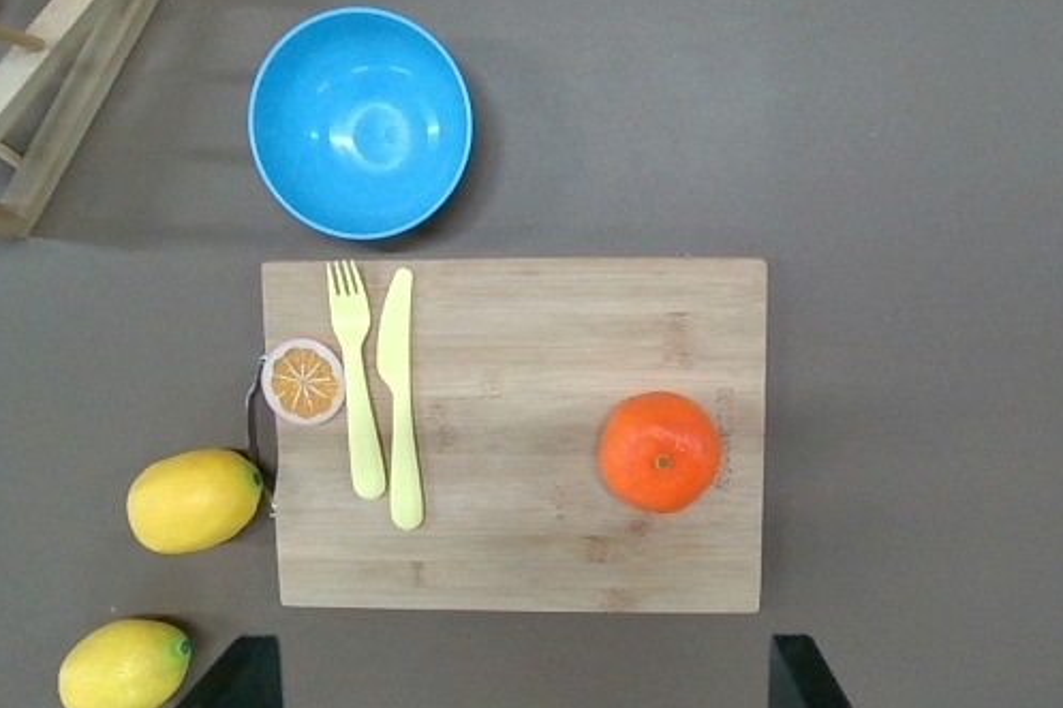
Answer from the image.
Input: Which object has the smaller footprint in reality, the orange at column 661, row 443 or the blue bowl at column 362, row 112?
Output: The orange
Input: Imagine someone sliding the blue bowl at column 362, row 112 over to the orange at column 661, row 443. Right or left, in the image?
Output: Right
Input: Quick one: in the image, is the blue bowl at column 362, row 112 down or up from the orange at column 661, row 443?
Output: Up
